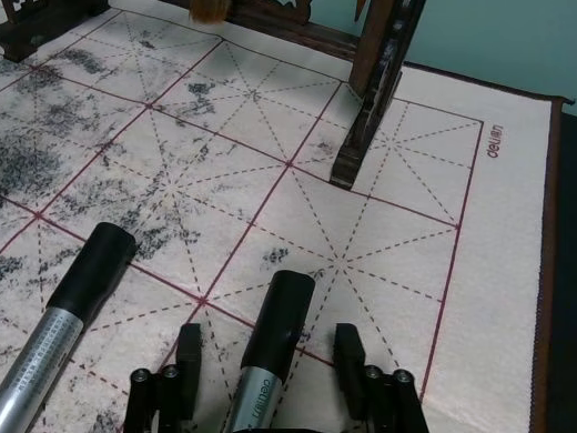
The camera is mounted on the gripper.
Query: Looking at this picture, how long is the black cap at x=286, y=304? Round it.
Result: 4 cm
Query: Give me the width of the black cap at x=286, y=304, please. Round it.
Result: 2 cm
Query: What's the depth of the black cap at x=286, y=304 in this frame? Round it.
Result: 18 cm
